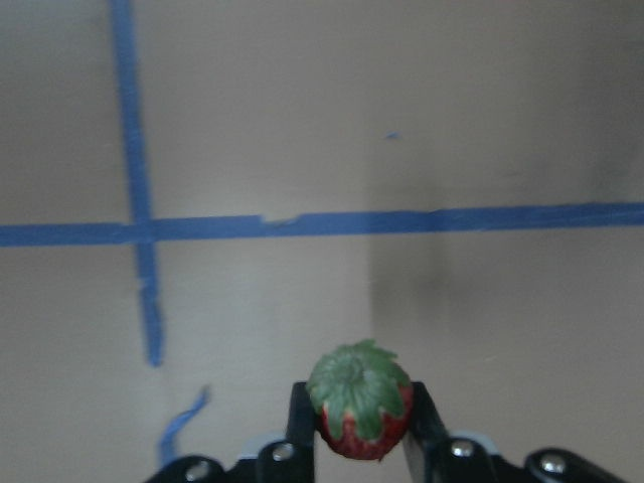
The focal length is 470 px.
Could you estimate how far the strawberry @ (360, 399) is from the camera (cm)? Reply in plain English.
12.5 cm.

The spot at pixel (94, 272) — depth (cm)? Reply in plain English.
About 21.3 cm.

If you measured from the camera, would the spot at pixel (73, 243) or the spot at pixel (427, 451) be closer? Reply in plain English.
The spot at pixel (427, 451) is the nearer one.

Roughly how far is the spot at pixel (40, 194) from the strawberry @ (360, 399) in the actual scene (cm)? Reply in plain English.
Somewhere around 17.4 cm.

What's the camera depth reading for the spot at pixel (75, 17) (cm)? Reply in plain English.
It's about 19.9 cm away.

